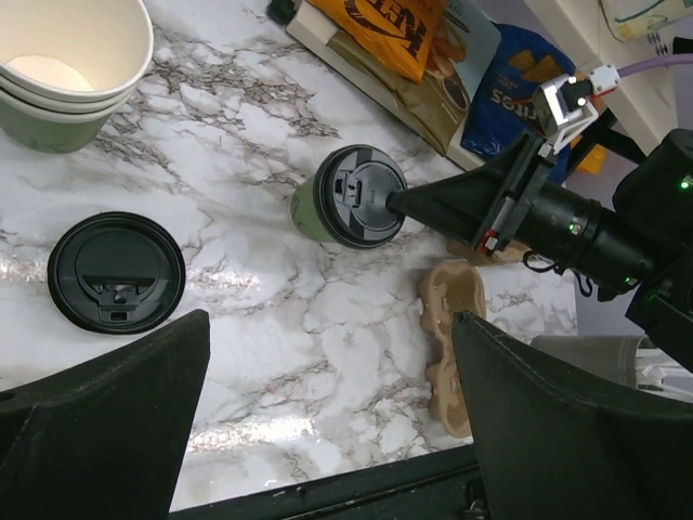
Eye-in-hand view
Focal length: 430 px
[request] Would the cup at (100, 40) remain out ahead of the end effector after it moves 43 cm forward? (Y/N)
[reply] N
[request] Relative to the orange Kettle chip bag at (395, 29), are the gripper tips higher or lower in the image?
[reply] In the image, the gripper tips appear lower than the orange Kettle chip bag at (395, 29).
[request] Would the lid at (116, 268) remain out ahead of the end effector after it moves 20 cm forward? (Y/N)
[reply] N
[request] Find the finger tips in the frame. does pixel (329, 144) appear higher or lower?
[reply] Pixel (329, 144) is higher in the frame.
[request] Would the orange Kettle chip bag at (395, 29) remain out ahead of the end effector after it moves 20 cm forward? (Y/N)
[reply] Y
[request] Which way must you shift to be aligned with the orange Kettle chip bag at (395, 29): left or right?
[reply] I'm going with right.
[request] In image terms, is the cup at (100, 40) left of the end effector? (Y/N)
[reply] Y
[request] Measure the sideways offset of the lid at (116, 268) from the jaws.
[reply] My estimate is 17.1 cm to the left.
